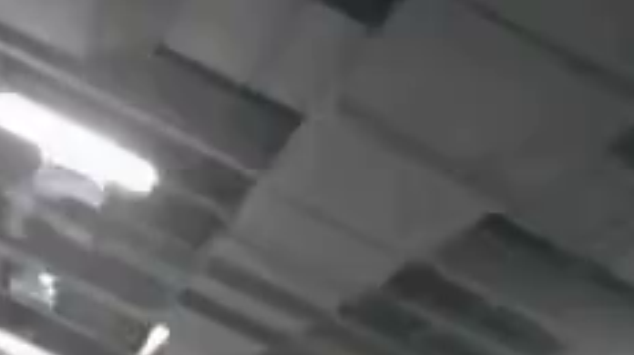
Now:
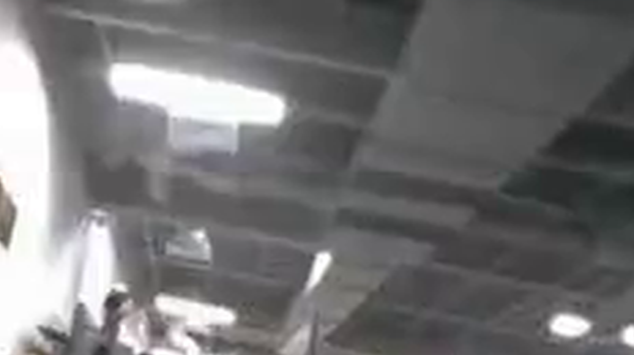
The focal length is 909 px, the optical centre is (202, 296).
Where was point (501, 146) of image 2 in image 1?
[343, 270]
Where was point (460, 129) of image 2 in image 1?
[310, 245]
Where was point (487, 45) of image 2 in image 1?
[350, 175]
